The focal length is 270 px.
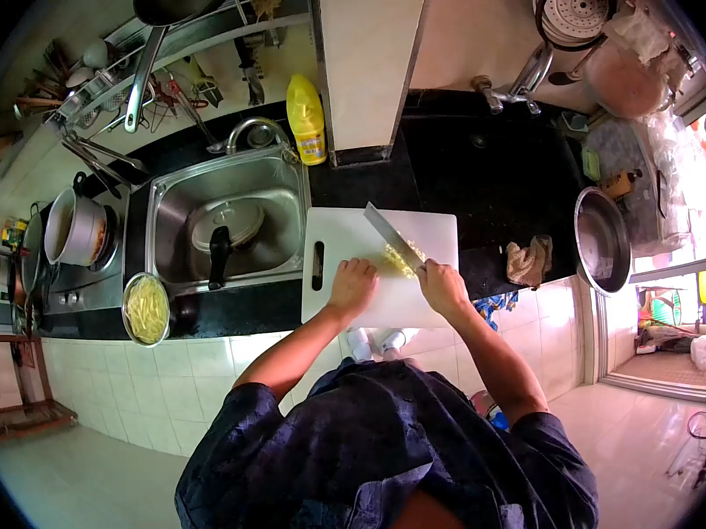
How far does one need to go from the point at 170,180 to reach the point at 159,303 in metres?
0.383

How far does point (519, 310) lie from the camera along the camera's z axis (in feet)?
4.226

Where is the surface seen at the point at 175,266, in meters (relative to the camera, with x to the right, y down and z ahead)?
(-0.577, 0.007, 0.745)

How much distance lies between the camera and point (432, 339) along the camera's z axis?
127.1 cm

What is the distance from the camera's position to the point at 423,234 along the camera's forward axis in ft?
2.037

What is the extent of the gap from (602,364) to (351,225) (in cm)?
173.4

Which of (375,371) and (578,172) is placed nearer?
(375,371)

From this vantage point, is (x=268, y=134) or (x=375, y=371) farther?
(x=268, y=134)

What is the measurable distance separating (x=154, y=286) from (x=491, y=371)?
0.761 metres

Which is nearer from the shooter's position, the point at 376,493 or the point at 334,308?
the point at 376,493

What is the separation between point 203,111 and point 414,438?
0.875 meters

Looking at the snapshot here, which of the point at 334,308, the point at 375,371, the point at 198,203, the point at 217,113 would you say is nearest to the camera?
the point at 375,371

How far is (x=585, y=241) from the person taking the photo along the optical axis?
574mm

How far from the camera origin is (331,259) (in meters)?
0.611

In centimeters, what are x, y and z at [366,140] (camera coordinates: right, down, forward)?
(2.9, -27.3, 55.0)

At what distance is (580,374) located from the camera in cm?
115.1

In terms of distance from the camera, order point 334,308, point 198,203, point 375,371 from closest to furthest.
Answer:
point 375,371, point 334,308, point 198,203

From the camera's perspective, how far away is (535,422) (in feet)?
0.828

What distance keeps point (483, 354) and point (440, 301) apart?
0.396 feet

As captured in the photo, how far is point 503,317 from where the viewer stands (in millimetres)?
1293

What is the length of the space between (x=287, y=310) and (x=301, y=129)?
39.6cm

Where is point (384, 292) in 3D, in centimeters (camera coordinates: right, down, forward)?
(14.1, 12.7, 121.0)

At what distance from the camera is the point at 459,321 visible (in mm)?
416
